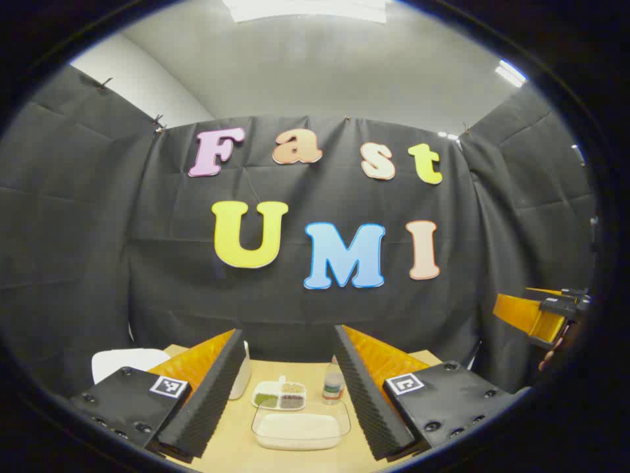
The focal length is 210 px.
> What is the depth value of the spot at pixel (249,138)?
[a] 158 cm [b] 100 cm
[b] 100 cm
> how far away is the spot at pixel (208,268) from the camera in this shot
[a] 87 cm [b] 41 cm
[a] 87 cm
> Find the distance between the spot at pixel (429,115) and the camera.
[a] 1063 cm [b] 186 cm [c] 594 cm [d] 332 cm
[b] 186 cm
